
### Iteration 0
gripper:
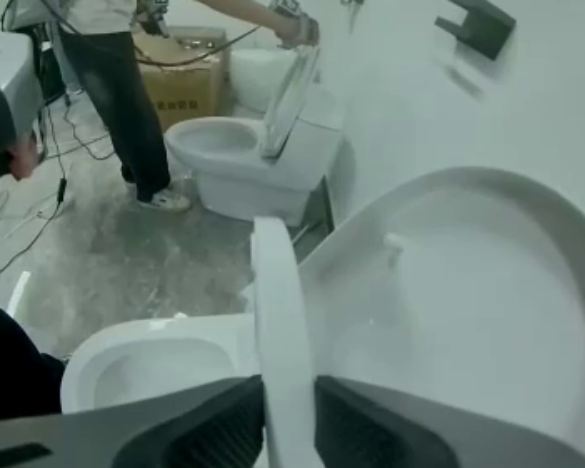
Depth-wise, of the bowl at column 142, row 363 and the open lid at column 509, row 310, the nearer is the open lid.

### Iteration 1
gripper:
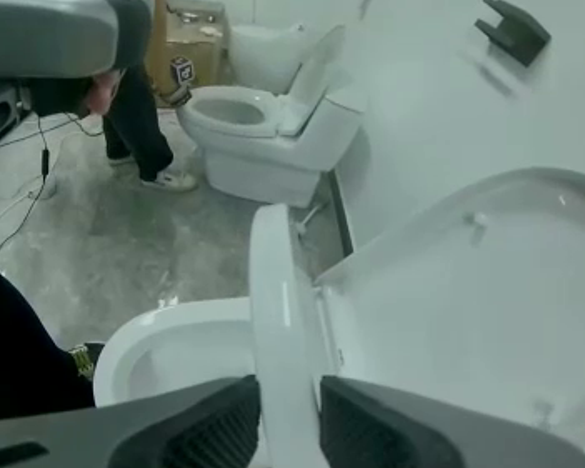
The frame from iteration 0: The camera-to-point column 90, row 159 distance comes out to 136 cm.
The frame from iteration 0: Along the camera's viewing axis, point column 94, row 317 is 83 cm out.
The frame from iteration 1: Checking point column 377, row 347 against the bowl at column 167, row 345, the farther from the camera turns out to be the bowl at column 167, row 345.
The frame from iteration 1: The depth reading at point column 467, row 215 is 31 cm.
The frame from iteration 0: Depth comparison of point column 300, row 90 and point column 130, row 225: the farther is point column 130, row 225.
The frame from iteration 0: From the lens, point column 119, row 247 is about 105 cm away.
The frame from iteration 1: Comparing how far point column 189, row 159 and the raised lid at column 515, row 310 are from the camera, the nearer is the raised lid at column 515, row 310.
